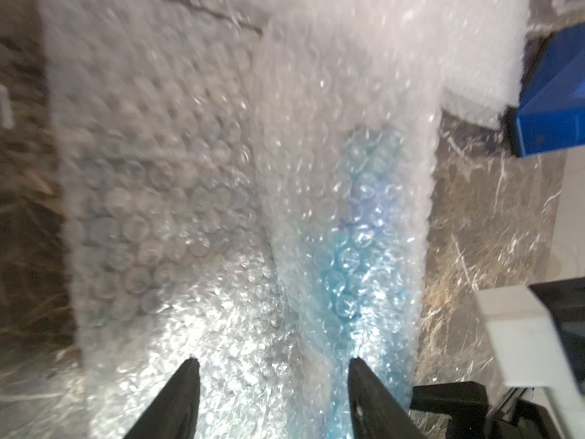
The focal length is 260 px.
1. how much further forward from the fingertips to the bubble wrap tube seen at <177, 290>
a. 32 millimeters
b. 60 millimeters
a. 32 millimeters
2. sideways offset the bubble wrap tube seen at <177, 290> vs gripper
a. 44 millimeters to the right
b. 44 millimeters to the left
b. 44 millimeters to the left
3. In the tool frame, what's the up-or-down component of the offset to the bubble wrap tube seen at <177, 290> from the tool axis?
11 millimeters up.
